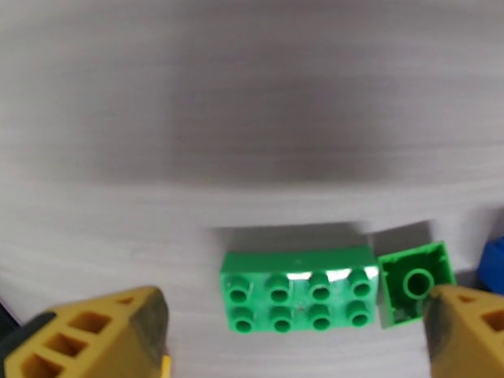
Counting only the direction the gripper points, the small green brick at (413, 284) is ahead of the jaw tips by 3.2 centimeters.
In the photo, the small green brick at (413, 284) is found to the right of the gripper.
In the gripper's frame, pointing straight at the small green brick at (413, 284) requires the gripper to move down.
